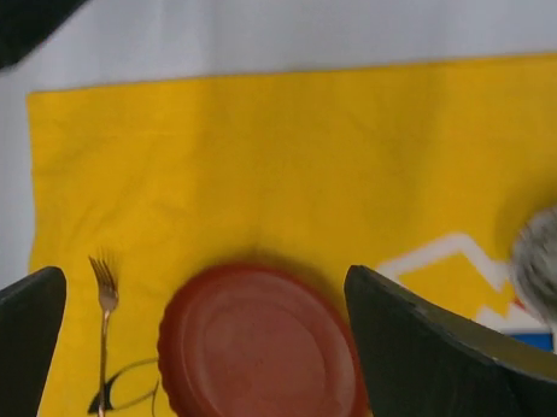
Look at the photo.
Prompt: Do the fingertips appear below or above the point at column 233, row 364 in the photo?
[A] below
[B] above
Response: [B] above

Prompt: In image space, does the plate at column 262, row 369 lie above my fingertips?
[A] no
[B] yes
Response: [A] no

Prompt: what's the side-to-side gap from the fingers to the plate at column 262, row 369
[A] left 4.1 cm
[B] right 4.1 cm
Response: [B] right 4.1 cm

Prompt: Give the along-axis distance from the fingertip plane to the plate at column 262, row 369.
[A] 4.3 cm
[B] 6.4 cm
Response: [B] 6.4 cm

